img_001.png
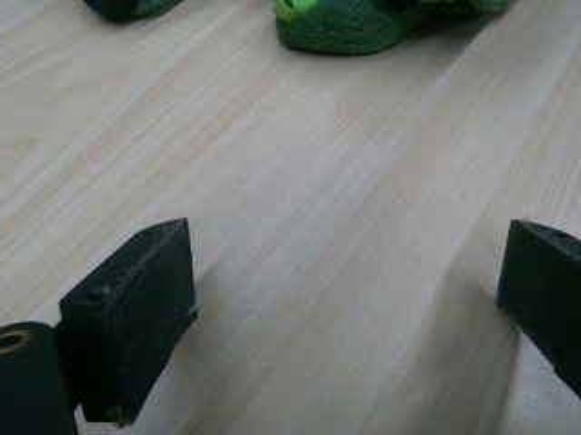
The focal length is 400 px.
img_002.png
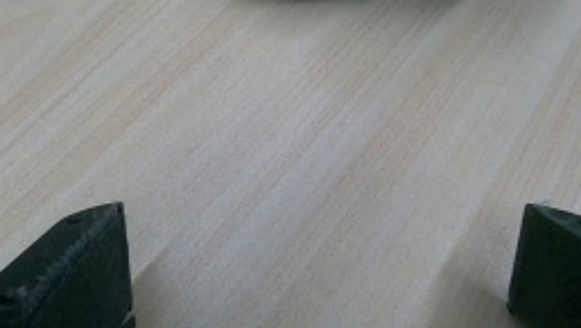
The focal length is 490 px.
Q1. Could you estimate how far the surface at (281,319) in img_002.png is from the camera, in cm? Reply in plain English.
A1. Roughly 10.0 cm.

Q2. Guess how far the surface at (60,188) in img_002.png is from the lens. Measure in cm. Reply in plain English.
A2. Approximately 11.6 cm.

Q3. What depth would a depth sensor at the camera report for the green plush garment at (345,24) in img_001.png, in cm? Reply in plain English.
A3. That's 13.5 cm.

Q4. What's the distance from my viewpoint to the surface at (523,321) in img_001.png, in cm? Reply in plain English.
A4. Approximately 8.3 cm.

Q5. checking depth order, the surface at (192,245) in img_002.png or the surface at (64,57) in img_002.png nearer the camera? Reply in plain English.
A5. Looks like the surface at (192,245) in img_002.png.

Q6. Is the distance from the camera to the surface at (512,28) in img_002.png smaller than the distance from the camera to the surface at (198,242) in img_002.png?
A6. nope

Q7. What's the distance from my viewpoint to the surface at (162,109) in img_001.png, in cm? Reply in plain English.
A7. The surface at (162,109) in img_001.png sits about 13.7 cm away.

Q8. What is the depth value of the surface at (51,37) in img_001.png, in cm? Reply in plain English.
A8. Estimated at 15.8 cm.

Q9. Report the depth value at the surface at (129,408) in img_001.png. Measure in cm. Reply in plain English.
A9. The surface at (129,408) in img_001.png sits about 6.1 cm away.

